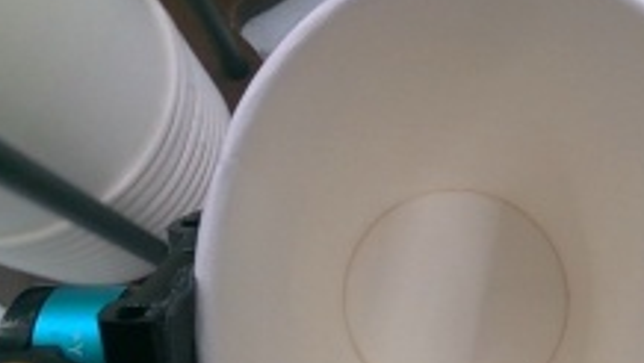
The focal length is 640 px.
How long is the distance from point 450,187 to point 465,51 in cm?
5.3

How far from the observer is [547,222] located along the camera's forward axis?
0.132 m

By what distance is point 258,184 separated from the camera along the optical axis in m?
0.087

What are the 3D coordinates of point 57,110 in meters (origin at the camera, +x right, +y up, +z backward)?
(-0.047, 0.012, -0.123)

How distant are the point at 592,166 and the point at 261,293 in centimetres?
5.7

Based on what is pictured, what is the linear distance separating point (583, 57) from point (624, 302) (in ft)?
0.140

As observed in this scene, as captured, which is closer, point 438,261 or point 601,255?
point 601,255

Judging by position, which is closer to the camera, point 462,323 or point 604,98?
point 604,98

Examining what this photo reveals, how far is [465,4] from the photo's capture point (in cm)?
8.7

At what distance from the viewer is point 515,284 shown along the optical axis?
14.0cm

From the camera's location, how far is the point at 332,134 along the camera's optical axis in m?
0.097

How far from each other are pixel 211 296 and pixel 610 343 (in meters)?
0.070

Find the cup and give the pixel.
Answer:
(477, 317)

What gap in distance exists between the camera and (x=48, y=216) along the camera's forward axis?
14.0 centimetres

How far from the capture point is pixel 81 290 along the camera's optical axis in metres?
0.088

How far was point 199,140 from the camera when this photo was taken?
0.168 m

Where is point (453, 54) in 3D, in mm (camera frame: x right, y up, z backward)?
(19, 18, -94)

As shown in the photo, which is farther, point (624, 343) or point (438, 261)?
point (438, 261)
